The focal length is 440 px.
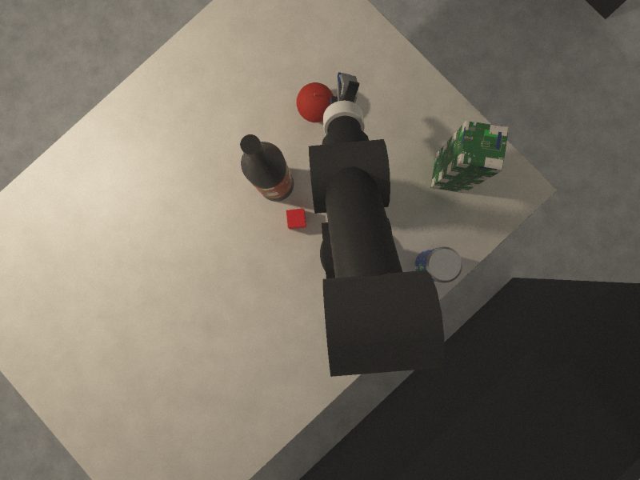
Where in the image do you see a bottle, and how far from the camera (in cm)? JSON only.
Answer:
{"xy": [266, 168], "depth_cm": 71.9}

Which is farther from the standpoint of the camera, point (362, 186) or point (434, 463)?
point (434, 463)

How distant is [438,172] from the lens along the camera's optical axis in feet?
2.867

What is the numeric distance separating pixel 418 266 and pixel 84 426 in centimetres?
77.2

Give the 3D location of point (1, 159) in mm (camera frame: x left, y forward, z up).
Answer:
(1249, 1720, 315)

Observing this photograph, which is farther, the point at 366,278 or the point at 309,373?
the point at 309,373

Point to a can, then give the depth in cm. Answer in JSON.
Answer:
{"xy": [440, 263], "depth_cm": 80.2}

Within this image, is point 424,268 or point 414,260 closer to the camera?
point 424,268

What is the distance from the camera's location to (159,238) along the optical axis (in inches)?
37.14

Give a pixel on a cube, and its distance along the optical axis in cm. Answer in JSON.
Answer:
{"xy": [296, 218], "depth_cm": 90.1}

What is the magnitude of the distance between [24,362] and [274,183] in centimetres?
67.6

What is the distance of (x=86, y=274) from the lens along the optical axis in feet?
3.092

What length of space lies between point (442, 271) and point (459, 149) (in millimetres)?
220

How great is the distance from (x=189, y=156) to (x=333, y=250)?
0.548m

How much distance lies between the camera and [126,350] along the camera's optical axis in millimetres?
929

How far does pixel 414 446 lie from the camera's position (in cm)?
113.7

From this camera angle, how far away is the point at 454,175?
801 mm

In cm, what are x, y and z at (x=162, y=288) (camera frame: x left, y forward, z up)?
(33.7, 93.6, -10.3)

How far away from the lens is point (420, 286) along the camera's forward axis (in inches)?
16.96

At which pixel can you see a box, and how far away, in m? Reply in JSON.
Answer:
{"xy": [470, 157], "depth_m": 0.720}

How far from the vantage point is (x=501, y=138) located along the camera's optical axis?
2.364ft
